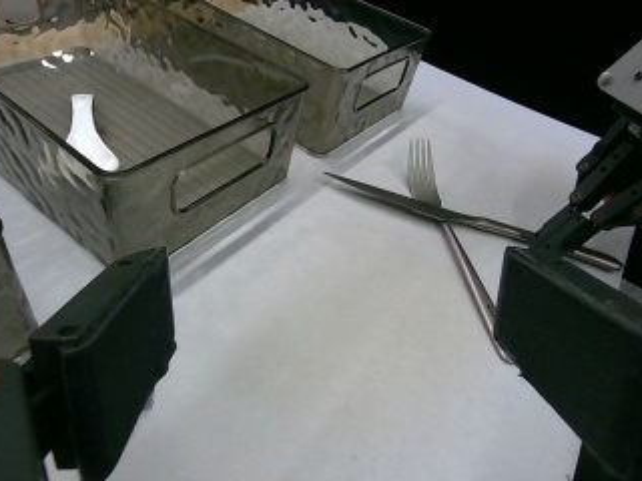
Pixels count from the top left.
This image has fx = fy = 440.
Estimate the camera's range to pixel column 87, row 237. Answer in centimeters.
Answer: 23.4 centimeters
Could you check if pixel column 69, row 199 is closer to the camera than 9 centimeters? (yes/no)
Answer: No
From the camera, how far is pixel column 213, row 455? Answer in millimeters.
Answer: 188 millimeters
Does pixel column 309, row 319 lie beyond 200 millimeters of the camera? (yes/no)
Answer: Yes
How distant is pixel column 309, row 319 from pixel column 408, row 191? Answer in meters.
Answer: 0.158 meters
